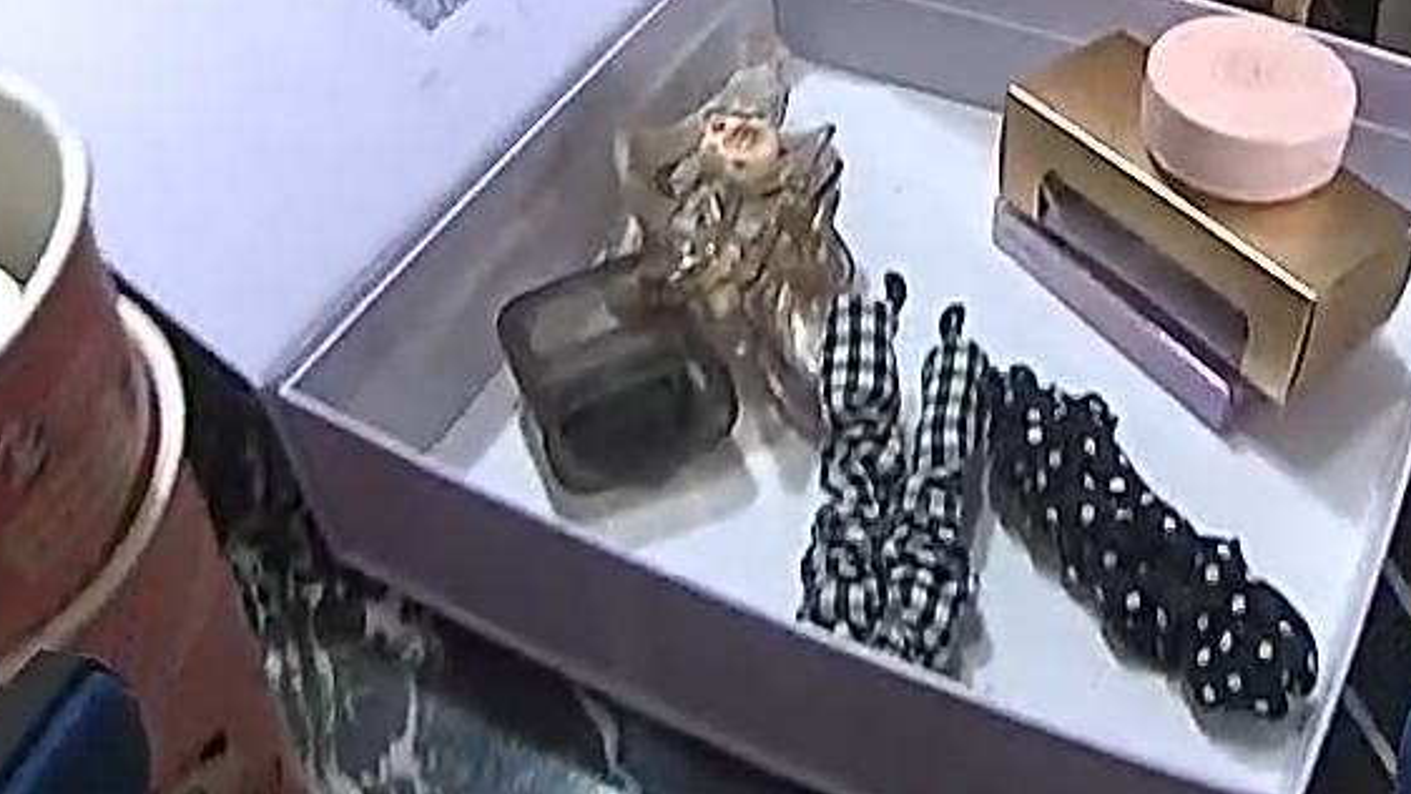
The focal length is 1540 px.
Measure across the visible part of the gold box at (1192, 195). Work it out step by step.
Actual size ≈ 10.4 cm
Edges: (1035, 77), (1374, 332)
Size in pixels = sqrt((1374 - 1035)^2 + (332 - 77)^2) = 424 px
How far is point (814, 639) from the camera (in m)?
0.27
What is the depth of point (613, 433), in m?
0.36
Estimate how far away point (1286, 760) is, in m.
0.29
